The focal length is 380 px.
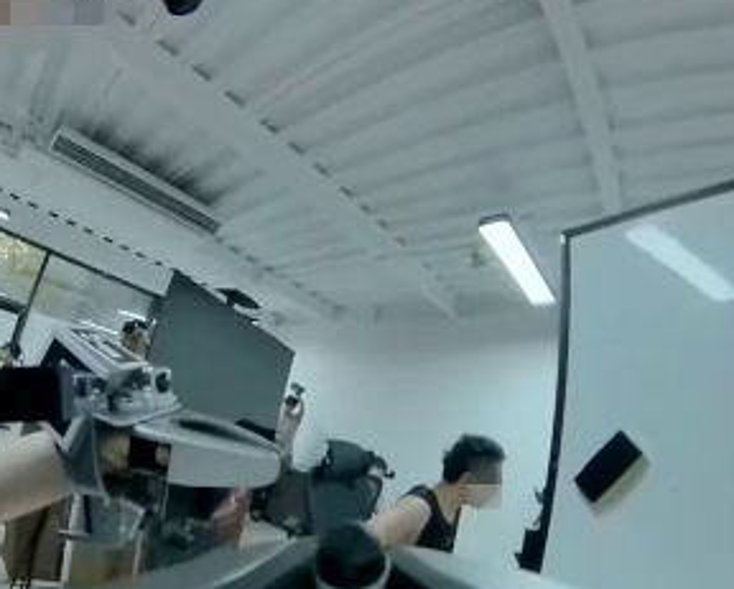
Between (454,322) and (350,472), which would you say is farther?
(454,322)

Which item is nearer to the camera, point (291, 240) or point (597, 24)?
point (597, 24)

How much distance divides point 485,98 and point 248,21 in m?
1.21

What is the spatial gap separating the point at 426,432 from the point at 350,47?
344.5 cm

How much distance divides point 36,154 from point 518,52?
9.641ft

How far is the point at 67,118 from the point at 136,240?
89.68 inches

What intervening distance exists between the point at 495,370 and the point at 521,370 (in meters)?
0.26

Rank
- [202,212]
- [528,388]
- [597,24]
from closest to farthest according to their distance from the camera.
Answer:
1. [597,24]
2. [202,212]
3. [528,388]

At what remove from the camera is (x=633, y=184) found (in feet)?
6.96

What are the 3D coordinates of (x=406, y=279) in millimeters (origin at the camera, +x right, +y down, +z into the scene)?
(368, -146, 3570)

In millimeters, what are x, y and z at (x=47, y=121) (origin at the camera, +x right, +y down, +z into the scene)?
(-2360, -1375, 2271)

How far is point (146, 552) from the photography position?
4.362 ft

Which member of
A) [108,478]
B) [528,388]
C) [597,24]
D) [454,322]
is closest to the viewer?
[108,478]

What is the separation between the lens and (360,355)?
467.8 cm

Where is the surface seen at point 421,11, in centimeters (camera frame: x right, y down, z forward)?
(23.9, -122.4, 148.2)

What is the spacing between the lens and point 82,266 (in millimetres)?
4126

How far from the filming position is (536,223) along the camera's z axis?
8.944 ft

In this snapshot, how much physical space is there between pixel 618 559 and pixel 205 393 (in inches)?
59.47

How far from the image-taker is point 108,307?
14.542 feet

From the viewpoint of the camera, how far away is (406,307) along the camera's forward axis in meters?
4.64

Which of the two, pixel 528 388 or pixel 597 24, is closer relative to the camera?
pixel 597 24

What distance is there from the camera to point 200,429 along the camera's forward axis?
0.26m

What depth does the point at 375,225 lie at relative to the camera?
3.15m
